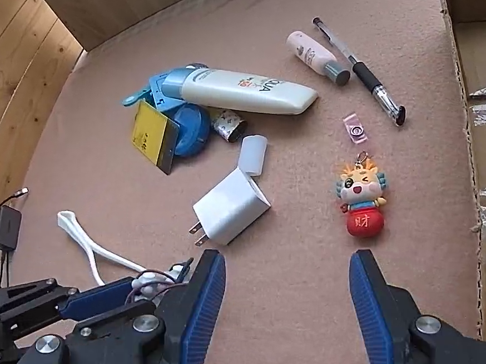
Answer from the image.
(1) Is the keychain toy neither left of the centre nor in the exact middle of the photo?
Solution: Yes.
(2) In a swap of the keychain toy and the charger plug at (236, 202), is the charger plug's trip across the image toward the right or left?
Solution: Right.
